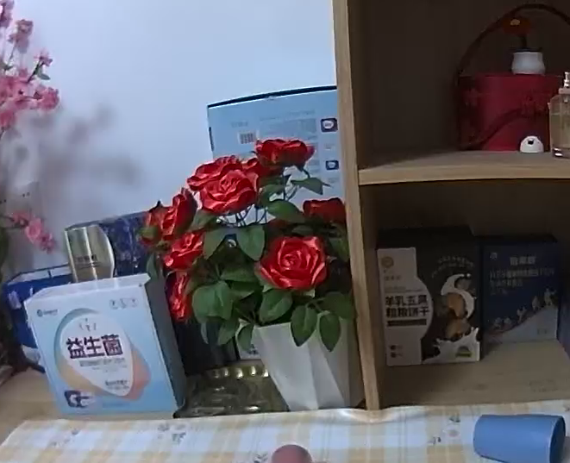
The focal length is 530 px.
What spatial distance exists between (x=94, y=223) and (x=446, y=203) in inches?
26.48

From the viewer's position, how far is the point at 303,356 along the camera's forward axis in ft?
2.415

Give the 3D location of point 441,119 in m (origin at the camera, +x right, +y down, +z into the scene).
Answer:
(0.275, -0.212, 0.937)

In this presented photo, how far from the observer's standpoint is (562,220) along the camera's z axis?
93.5 centimetres

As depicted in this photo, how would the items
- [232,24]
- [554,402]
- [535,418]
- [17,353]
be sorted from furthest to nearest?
1. [17,353]
2. [232,24]
3. [554,402]
4. [535,418]

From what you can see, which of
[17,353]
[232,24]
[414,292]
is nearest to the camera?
[414,292]

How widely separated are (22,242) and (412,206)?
94.7cm

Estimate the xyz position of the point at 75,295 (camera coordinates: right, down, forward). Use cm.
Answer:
(-37.7, 9.4, 89.7)

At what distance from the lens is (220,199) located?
63.7 cm

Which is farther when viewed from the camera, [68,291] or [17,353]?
[17,353]

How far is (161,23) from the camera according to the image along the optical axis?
1046 mm

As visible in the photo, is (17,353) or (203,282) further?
(17,353)

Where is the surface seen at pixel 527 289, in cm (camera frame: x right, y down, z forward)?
(44.9, 10.0, 91.9)

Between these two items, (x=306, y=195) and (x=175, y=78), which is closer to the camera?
(x=306, y=195)

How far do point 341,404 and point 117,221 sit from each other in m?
0.532

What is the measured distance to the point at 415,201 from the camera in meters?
1.003

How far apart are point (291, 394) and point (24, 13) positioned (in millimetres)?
1088

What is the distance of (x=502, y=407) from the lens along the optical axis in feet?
2.286

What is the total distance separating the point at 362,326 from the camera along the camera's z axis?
69.9 centimetres

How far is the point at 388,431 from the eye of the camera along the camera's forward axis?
0.687 metres

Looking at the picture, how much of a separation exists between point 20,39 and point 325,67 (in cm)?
75.7

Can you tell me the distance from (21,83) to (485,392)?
1.084 meters

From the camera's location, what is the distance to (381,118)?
3.182 ft
